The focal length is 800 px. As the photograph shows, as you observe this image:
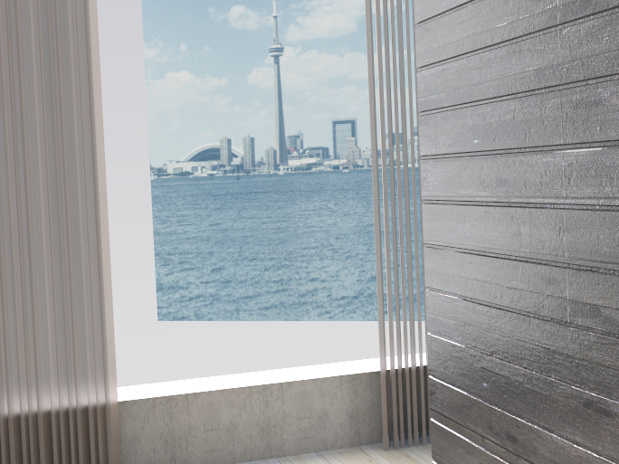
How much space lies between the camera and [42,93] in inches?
94.9

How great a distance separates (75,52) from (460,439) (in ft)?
5.30

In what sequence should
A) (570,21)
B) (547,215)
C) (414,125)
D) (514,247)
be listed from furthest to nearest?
(414,125)
(514,247)
(547,215)
(570,21)

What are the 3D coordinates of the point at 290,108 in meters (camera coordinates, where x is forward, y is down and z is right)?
(31.95, -4.96, -0.74)

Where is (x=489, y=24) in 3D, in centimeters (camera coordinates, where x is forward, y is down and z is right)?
(196, -50, 43)

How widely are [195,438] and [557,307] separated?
4.61 feet

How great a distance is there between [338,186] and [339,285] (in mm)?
3919

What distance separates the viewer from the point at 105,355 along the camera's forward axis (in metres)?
2.52

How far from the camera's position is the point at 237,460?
2.77 meters

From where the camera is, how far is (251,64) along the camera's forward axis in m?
32.1

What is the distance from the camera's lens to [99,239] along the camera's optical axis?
8.17 ft

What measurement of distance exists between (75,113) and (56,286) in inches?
21.4

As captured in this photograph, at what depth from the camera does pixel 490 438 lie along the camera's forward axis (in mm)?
2092

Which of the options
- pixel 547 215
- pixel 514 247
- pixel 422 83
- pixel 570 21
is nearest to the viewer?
pixel 570 21

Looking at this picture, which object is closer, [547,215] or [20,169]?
[547,215]

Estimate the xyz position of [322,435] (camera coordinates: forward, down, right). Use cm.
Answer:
(286, 72, 4)

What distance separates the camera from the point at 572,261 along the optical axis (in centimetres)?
173

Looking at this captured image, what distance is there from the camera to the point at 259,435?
2.79m

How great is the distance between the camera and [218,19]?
32.2 metres

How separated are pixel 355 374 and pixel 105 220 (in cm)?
104

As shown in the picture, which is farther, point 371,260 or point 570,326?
point 371,260

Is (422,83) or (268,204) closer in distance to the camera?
(422,83)

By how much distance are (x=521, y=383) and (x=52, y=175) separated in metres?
1.49
